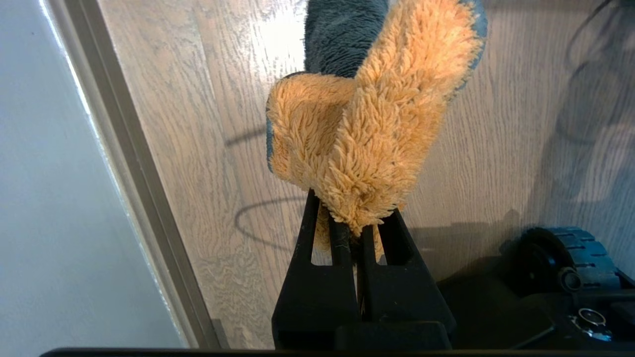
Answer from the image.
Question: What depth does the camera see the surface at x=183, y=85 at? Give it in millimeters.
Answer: 438

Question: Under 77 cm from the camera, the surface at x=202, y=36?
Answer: yes

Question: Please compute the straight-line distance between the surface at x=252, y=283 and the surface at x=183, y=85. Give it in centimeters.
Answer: 34.9

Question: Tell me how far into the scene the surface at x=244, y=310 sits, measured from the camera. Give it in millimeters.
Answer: 607

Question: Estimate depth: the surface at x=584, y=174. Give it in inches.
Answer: 19.3

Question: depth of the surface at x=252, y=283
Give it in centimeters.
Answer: 58.1

